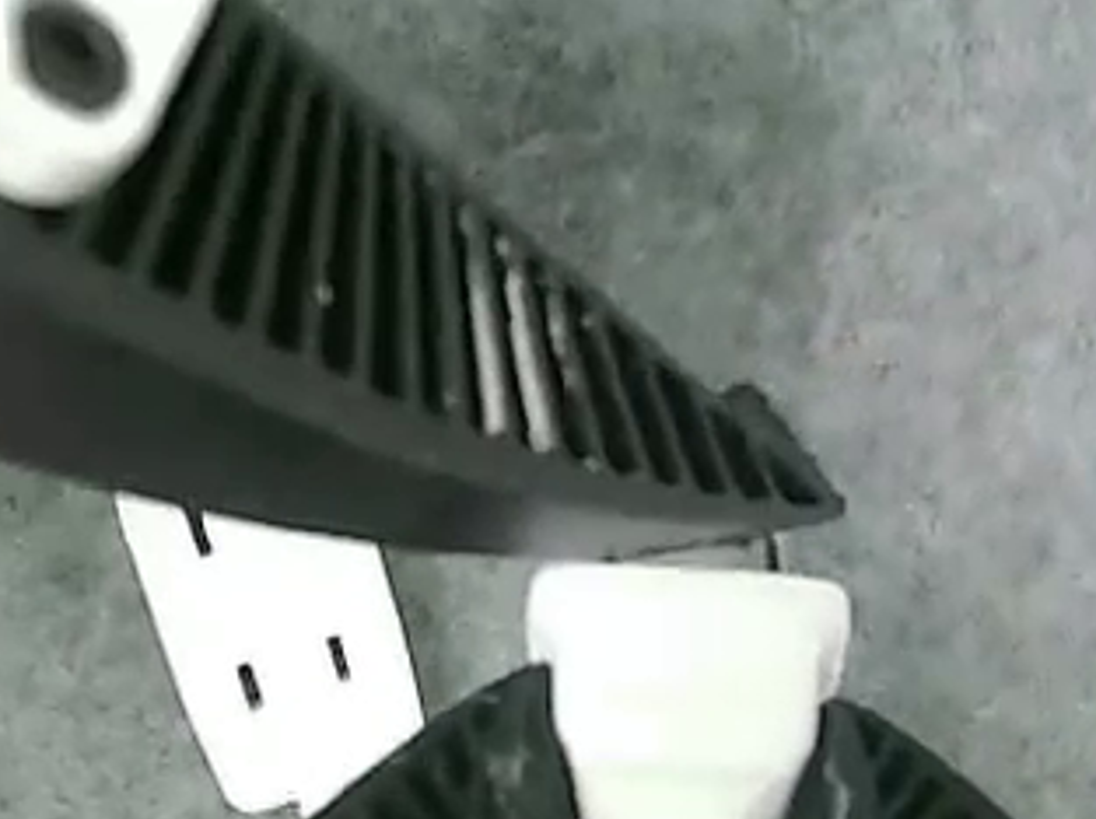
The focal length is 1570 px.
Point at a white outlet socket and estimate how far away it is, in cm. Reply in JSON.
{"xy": [264, 645], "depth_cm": 20.7}
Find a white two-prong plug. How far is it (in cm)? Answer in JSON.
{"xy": [674, 715], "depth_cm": 11.4}
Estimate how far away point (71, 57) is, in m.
0.070
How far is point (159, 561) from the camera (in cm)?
20.3
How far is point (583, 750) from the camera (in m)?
0.113
